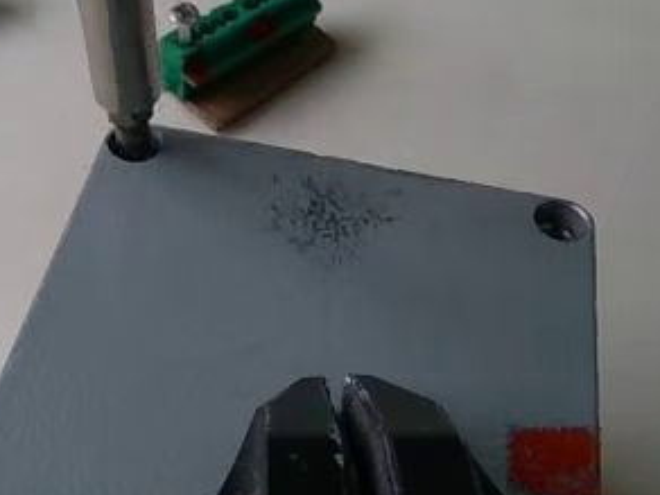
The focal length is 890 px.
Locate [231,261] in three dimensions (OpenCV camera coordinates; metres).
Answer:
(-0.014, 0.002, 0.122)

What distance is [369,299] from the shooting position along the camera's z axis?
0.397 ft

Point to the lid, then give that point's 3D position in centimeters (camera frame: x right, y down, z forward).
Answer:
[279, 304], at (-0.7, 0.8, 11.8)

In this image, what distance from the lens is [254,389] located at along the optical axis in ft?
0.345

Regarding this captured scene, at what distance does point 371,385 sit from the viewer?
0.095 metres

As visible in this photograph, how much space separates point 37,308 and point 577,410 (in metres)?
0.069

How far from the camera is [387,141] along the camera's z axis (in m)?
0.220

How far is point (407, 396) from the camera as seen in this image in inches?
3.67

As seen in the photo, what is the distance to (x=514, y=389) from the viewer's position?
0.113 m

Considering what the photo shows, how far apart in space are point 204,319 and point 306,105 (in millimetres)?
119

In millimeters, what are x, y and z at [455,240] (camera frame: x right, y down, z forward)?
(18, -1, 129)

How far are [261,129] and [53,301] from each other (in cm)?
11.2

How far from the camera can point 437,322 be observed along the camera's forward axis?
4.71 inches

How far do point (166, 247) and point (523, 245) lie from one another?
5.1 cm

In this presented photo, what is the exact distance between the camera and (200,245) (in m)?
0.123
